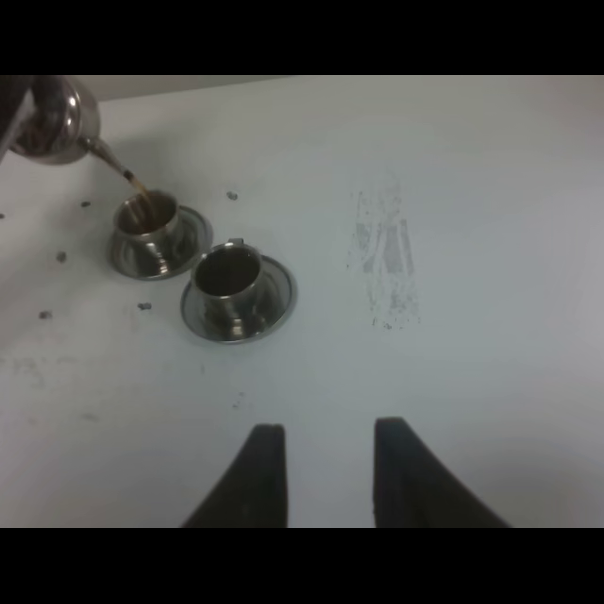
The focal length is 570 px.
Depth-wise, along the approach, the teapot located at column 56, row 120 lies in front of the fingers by 322 millimeters.
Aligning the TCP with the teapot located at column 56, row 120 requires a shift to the left.
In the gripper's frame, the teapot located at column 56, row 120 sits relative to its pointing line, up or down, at 40 millimeters up.
